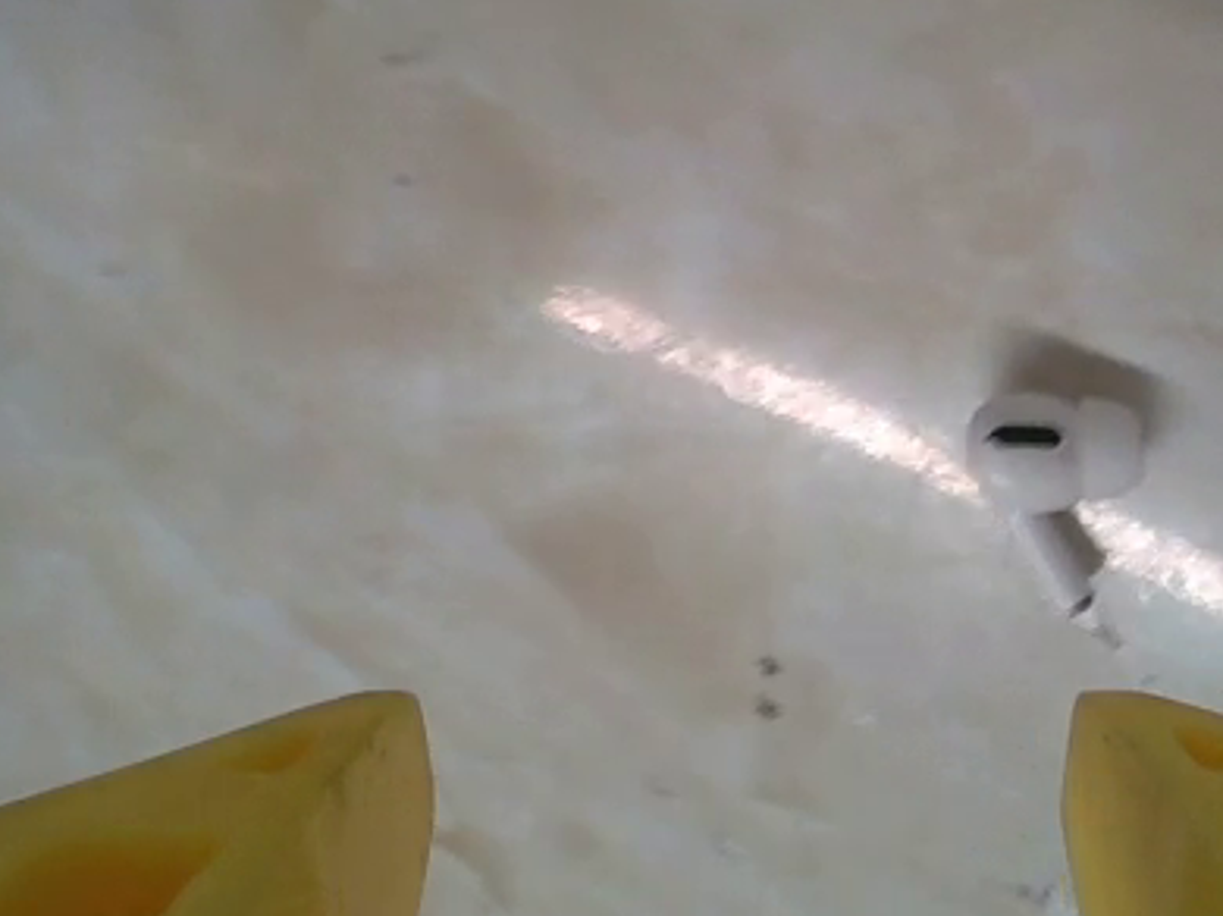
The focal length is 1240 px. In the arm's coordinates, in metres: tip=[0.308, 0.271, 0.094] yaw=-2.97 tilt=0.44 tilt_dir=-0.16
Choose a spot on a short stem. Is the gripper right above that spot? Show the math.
Short stem: pixel (1064, 559)
Going straight down, the gripper lands at: (980, 397)
Gap right in the image ≈ 0.012 m
Gap up in the image ≈ -0.025 m
Image right, in the arm's axes = (cos(yaw), sin(yaw)) = (cos(-2.97), sin(-2.97)) = (-0.985, -0.171)
Image up, in the arm's axes = (-sin(yaw), cos(yaw)) = (0.171, -0.985)
Move = gap right * image right + gap up * image up = 0.012 * (-0.985, -0.171) + (-0.025) * (0.171, -0.985) = (-0.016, 0.023) m
New position = tip + move = (0.308, 0.271) + (-0.016, 0.023) = (0.292, 0.294) m
Length of the move = sqrt((-0.016)^2 + 0.023^2) = 0.028 m
Lined up (within 0.02 m)? 0.028 >= 0.02, so no
